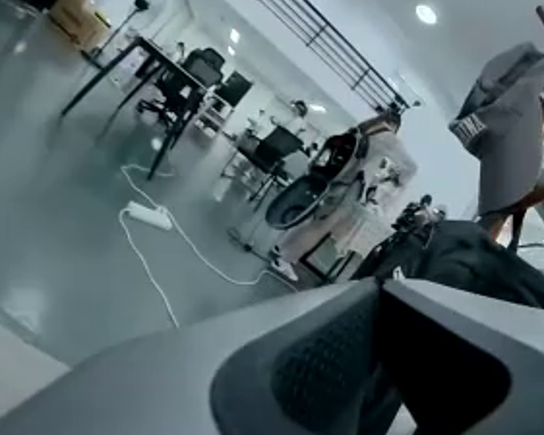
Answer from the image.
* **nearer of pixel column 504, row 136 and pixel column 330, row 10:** pixel column 504, row 136
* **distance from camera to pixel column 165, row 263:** 148cm
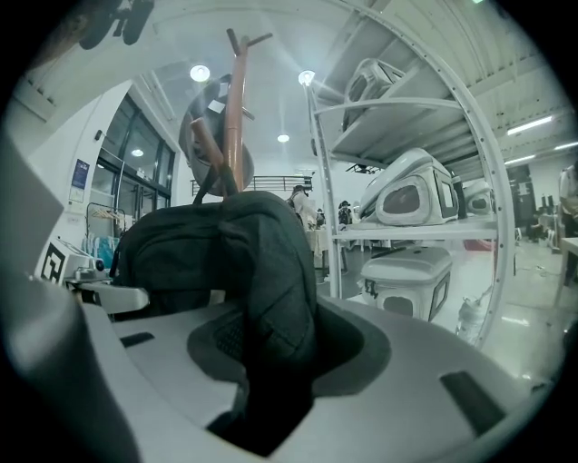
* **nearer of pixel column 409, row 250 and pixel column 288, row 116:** pixel column 409, row 250
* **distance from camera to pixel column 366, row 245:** 360cm
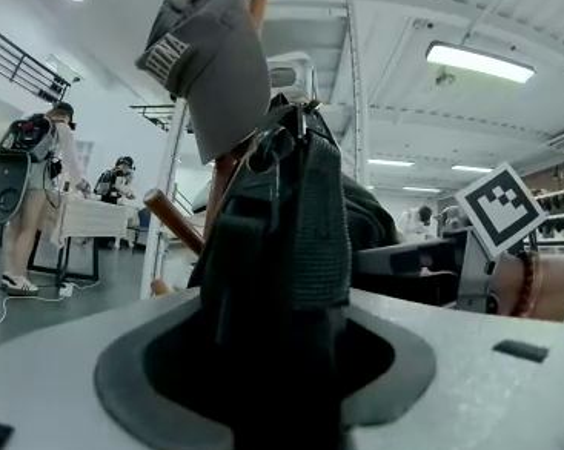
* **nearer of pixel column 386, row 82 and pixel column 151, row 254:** pixel column 151, row 254
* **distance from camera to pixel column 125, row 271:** 236cm
